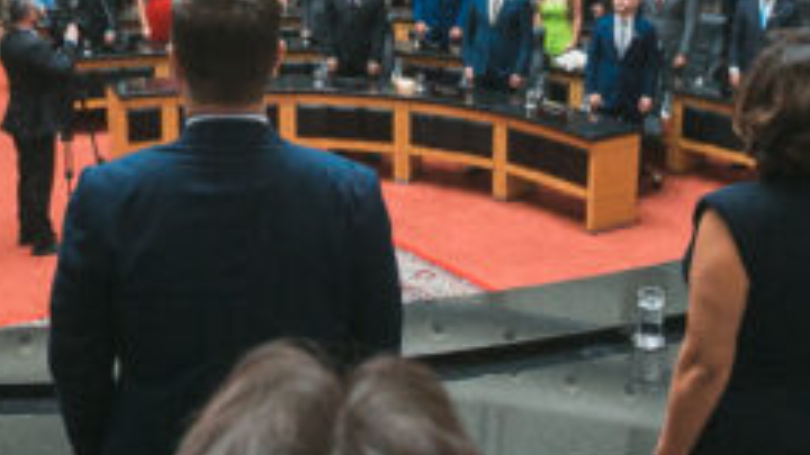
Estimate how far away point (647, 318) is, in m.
4.344
